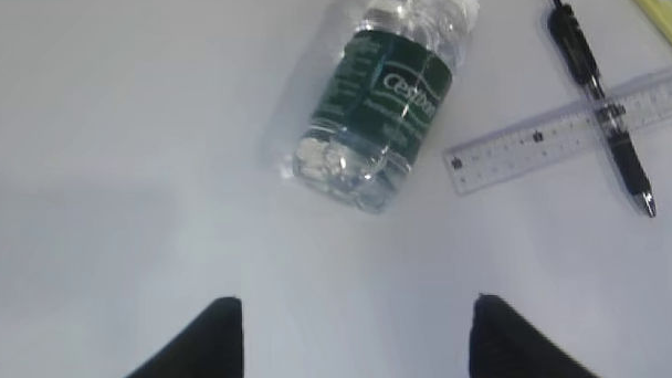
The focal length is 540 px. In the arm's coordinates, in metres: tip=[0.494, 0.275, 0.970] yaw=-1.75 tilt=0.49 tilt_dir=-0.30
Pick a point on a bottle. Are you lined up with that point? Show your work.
Bottle: pixel (355, 155)
Spot straight below the gripper: (331, 285)
Gap right in the picture: about 0.009 m
Gap up in the picture: about 0.066 m
Picture right, in the arm's axes = (cos(yaw), sin(yaw)) = (cos(-1.75), sin(-1.75)) = (-0.178, -0.984)
Picture up, in the arm's axes = (-sin(yaw), cos(yaw)) = (0.984, -0.178)
Move = gap right * picture right + gap up * picture up = 0.009 * (-0.178, -0.984) + 0.066 * (0.984, -0.178) = (0.063, -0.021) m
New position = tip + move = (0.494, 0.275) + (0.063, -0.021) = (0.557, 0.254) m
Distance to move = sqrt(0.063^2 + (-0.021)^2) = 0.066 m
Lined up (within 0.02 m)? 0.066 >= 0.02, so no
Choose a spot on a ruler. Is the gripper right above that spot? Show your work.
Ruler: pixel (658, 100)
Spot straight below the gripper: (331, 285)
Gap right in the picture: about 0.196 m
Gap up in the picture: about 0.112 m
Picture right, in the arm's axes = (cos(yaw), sin(yaw)) = (cos(-1.75), sin(-1.75)) = (-0.178, -0.984)
Picture up, in the arm's axes = (-sin(yaw), cos(yaw)) = (0.984, -0.178)
Move = gap right * picture right + gap up * picture up = 0.196 * (-0.178, -0.984) + 0.112 * (0.984, -0.178) = (0.075, -0.213) m
New position = tip + move = (0.494, 0.275) + (0.075, -0.213) = (0.569, 0.062) m
Distance to move = sqrt(0.075^2 + (-0.213)^2) = 0.226 m
Lined up (within 0.02 m)? 0.226 >= 0.02, so no
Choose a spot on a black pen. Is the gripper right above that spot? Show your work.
Black pen: pixel (564, 28)
Spot straight below the gripper: (331, 285)
Gap right in the picture: about 0.139 m
Gap up in the picture: about 0.154 m
Picture right, in the arm's axes = (cos(yaw), sin(yaw)) = (cos(-1.75), sin(-1.75)) = (-0.178, -0.984)
Picture up, in the arm's axes = (-sin(yaw), cos(yaw)) = (0.984, -0.178)
Move = gap right * picture right + gap up * picture up = 0.139 * (-0.178, -0.984) + 0.154 * (0.984, -0.178) = (0.127, -0.164) m
New position = tip + move = (0.494, 0.275) + (0.127, -0.164) = (0.621, 0.111) m
Distance to move = sqrt(0.127^2 + (-0.164)^2) = 0.207 m
Lined up (within 0.02 m)? 0.207 >= 0.02, so no
